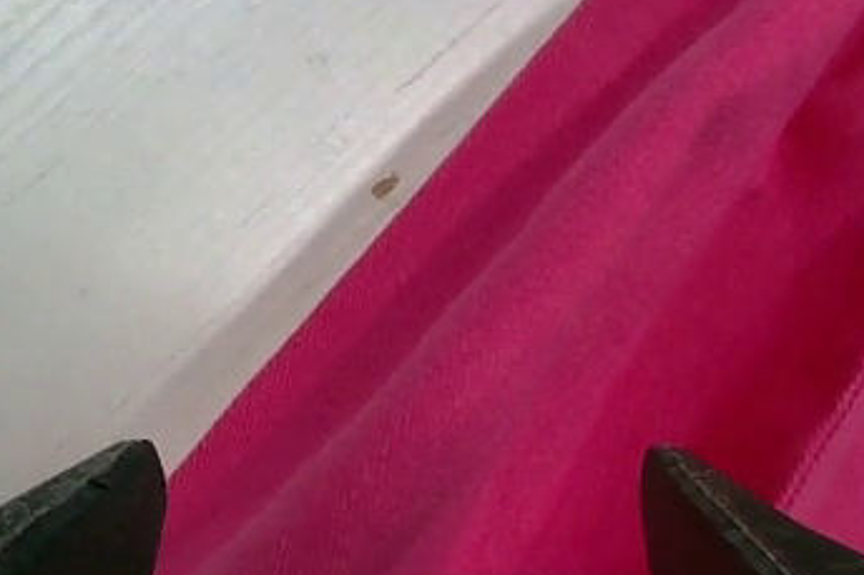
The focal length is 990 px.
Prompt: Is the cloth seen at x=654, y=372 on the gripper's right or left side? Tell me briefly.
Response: Should be right.

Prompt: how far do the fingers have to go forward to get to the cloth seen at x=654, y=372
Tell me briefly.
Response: About 6.6cm, forward only.

